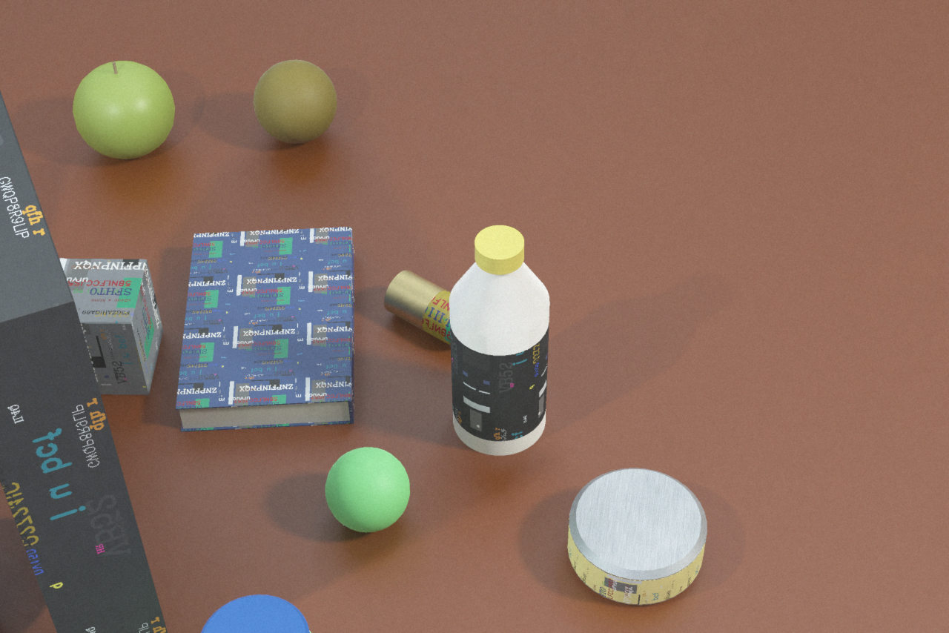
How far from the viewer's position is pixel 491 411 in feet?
3.29

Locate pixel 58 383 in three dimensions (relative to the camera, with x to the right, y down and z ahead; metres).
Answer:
(-0.197, 0.032, 0.733)

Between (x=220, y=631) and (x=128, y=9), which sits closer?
(x=220, y=631)

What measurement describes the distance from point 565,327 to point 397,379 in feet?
0.42

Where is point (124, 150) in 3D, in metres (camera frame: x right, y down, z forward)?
(-0.275, -0.130, 1.216)

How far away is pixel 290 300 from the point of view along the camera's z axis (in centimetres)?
110.3

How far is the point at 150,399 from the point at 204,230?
17.2cm

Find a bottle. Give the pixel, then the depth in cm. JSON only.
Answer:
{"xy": [499, 347], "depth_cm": 95.7}

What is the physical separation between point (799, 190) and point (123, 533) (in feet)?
2.05

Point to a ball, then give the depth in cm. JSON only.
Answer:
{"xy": [367, 489], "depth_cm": 95.6}

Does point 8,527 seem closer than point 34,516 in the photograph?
No

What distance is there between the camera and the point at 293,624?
825mm

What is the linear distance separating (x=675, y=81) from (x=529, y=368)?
42.5cm

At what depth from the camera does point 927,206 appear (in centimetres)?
120.0

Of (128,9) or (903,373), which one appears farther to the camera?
(128,9)

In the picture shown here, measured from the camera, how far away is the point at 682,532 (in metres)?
0.95

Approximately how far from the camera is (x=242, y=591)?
0.96m

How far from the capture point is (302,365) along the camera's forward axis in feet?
3.48

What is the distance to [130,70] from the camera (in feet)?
3.98
